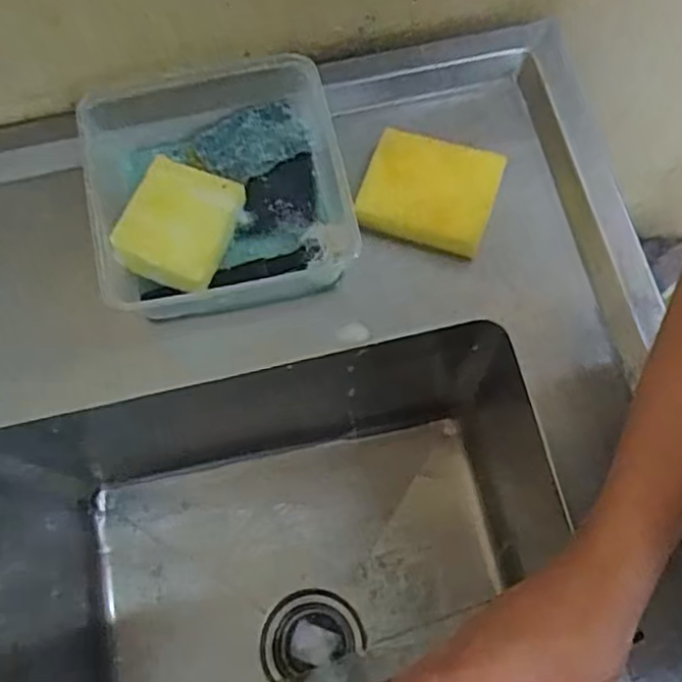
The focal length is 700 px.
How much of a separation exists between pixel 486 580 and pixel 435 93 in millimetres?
522

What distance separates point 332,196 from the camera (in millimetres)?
592

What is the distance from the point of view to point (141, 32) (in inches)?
22.83

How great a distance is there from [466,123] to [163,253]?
0.296 m

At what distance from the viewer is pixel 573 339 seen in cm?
55.2

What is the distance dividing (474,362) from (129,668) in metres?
0.493

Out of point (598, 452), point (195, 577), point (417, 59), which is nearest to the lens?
point (598, 452)

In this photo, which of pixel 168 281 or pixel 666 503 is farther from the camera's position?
pixel 168 281

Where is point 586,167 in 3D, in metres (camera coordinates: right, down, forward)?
(0.214, -0.151, 0.607)

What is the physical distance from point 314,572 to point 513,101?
53.8 centimetres

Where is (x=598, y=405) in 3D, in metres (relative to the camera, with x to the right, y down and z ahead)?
(0.200, 0.050, 0.536)

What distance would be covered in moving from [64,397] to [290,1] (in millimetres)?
374

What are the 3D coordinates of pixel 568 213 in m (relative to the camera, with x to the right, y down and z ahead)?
(0.194, -0.109, 0.595)

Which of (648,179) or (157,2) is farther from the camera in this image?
(648,179)

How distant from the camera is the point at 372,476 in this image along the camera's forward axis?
0.806 meters

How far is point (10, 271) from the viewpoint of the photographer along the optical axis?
1.889 feet

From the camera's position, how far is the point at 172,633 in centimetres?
76.1

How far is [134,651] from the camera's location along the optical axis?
748mm

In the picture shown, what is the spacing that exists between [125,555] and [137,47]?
0.530 metres

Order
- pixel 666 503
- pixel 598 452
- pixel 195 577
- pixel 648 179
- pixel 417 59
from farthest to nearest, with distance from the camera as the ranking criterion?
pixel 648 179 > pixel 195 577 > pixel 417 59 > pixel 598 452 > pixel 666 503

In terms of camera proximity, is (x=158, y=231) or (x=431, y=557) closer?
(x=158, y=231)

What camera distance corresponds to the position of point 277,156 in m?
0.592

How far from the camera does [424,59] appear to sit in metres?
0.629
